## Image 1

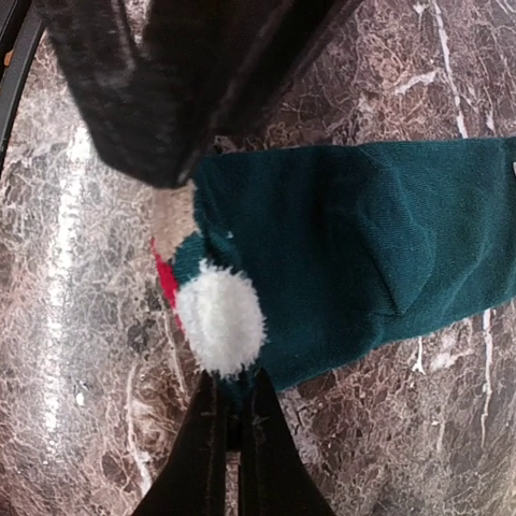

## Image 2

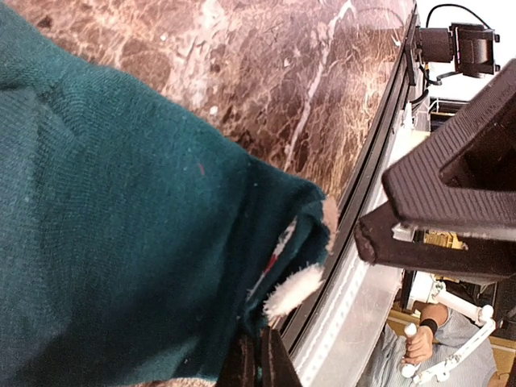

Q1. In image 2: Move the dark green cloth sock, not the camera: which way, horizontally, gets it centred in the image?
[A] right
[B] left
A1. [A] right

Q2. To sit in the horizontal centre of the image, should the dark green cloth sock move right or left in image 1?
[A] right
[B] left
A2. [B] left

